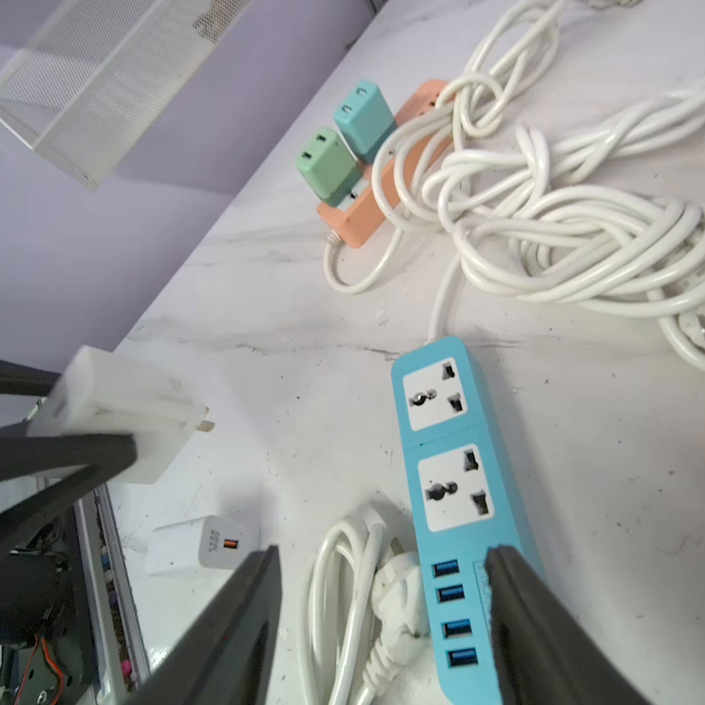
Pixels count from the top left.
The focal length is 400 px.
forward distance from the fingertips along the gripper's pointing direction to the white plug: 3 inches
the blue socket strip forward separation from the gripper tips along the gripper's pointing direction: 4 inches
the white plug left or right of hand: Left
